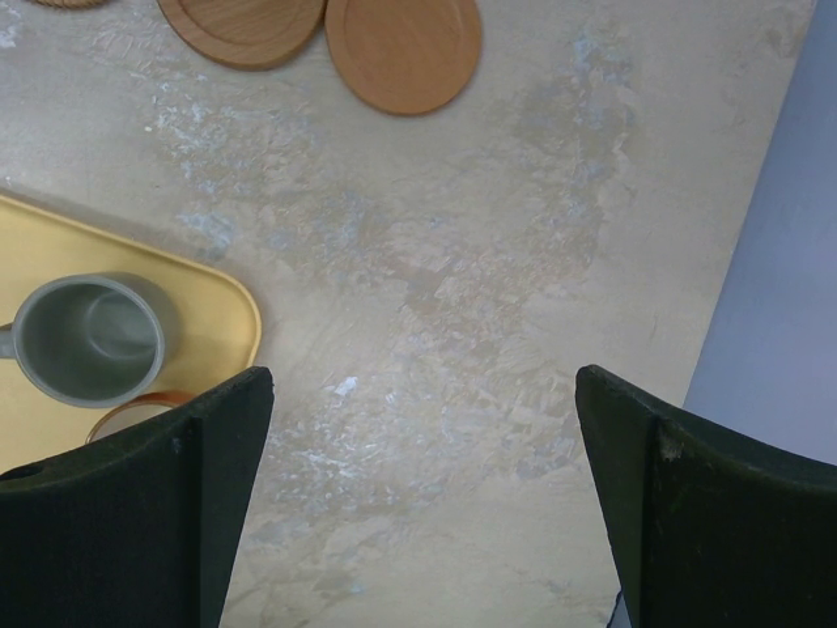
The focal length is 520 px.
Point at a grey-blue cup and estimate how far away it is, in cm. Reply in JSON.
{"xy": [92, 339], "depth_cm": 28.5}
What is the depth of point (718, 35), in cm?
33.5
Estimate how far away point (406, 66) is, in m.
0.296
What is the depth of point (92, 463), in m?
0.079
